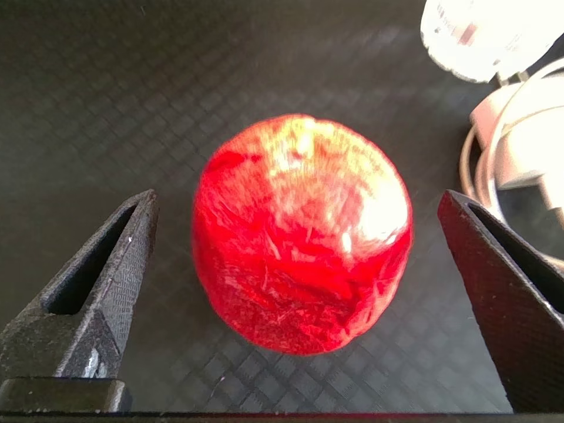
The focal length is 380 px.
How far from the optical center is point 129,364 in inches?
6.47

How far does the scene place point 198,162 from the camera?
0.20 metres

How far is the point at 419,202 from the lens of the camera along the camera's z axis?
193 millimetres

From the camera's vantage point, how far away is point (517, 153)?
6.70 inches

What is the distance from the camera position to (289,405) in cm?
16.1

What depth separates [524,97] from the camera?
6.88 inches

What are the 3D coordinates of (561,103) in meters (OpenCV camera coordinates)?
(0.126, -0.049, 0.173)

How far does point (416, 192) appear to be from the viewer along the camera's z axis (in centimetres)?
19.4

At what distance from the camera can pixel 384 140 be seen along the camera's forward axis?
0.670 ft

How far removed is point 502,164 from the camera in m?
0.18
